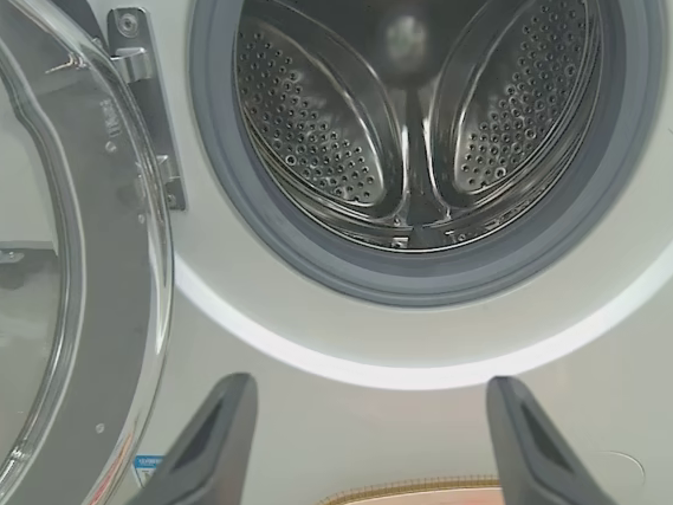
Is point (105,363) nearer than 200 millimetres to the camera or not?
no

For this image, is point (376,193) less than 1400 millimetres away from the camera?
yes

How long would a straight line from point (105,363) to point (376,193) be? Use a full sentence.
The Euclidean distance from point (105,363) to point (376,193) measures 544 millimetres.

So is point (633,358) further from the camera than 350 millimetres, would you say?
yes

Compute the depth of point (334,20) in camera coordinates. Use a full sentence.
The estimated depth of point (334,20) from the camera is 724 millimetres.

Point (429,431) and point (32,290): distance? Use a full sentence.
The distance separating point (429,431) and point (32,290) is roughly 358 millimetres.

